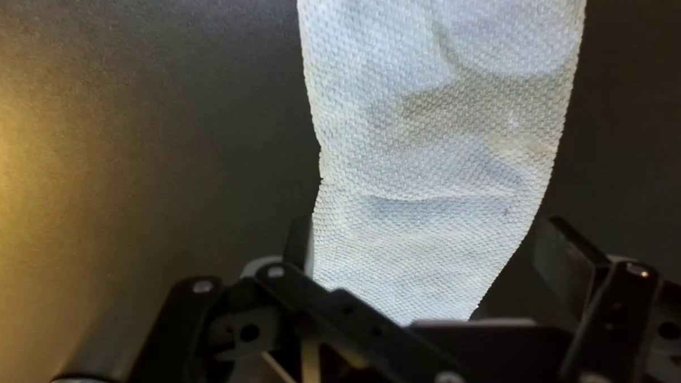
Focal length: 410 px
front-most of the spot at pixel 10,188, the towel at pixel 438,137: The towel at pixel 438,137.
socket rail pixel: Socket rail not visible.
